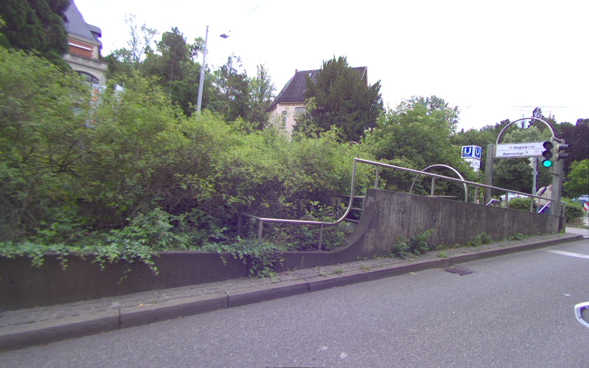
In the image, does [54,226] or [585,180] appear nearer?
[54,226]

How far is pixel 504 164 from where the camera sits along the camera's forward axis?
56243mm

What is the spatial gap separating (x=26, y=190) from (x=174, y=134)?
2.20 meters

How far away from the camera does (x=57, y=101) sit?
4.57 meters

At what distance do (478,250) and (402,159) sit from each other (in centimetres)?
410

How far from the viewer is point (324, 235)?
217 inches

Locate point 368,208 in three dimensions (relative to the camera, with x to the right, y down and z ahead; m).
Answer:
(1.34, 0.41, 5.64)

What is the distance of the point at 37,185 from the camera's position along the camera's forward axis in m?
4.00

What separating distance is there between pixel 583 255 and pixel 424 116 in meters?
6.08

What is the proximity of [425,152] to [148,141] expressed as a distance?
30.5 feet

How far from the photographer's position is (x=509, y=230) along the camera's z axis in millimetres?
8405

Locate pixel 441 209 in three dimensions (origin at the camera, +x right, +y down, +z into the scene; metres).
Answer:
(3.25, 0.50, 6.75)

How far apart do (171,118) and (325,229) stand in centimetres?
366

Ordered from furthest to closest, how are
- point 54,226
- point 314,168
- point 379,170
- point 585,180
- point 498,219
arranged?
point 585,180 > point 379,170 > point 498,219 > point 314,168 > point 54,226

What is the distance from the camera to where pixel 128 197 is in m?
4.50

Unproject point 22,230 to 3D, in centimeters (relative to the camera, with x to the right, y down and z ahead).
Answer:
(-333, 51, 367)

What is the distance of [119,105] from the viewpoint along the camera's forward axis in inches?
186

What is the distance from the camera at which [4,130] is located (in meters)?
4.17

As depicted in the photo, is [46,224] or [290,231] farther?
[290,231]

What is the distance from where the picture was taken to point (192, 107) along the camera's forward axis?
7339mm

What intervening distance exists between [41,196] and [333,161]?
4.89m

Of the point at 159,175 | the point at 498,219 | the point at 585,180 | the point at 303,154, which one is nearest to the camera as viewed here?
the point at 159,175

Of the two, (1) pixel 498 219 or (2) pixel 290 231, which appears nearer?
(2) pixel 290 231
